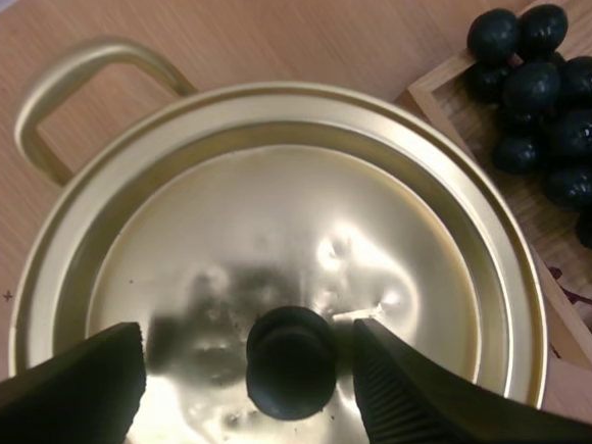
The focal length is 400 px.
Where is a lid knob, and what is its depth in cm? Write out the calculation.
Pixel: (288, 362)
Opposite edges: (291, 306), (291, 420)
Size in the image = 420 − 306 = 114 px
True size ≈ 3.2 cm
Distance from the camera = focal length × true size ÷ size in the image = 400 × 3.2 ÷ 114 = 11.2 cm
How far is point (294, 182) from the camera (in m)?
0.129
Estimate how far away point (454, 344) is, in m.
0.133
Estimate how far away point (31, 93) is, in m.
0.106
